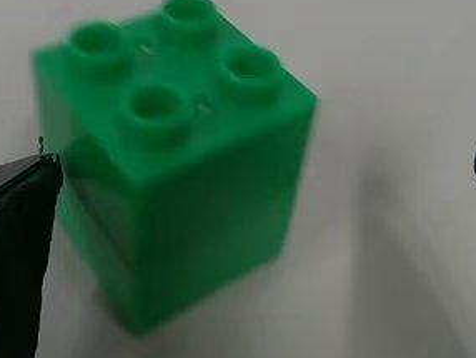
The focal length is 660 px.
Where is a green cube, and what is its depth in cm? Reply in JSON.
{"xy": [175, 120], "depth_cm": 8.1}
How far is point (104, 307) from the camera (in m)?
0.104
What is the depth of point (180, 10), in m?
0.101
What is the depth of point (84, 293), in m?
0.105
